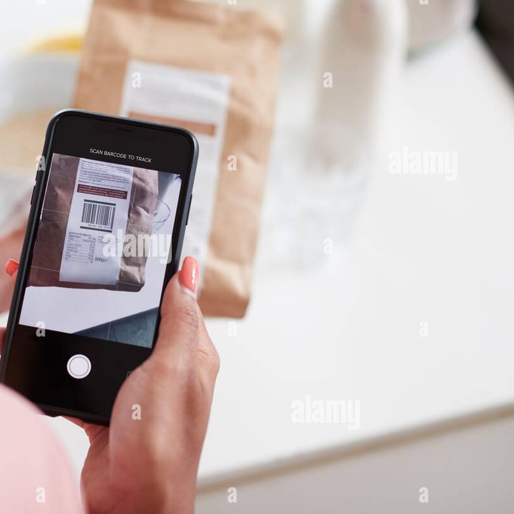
- Give me the depth of the smartphone.
- 20.2in
- What depth would a depth sensor at the camera report for the point at (276, 290)?
- 25.2in
- What distance separates the point at (347, 190) from the camera?
- 24.5in
- For this image, determine the depth of the point at (311, 493).
- 22.8in
- Depth to the point at (345, 281), please.
- 25.3in
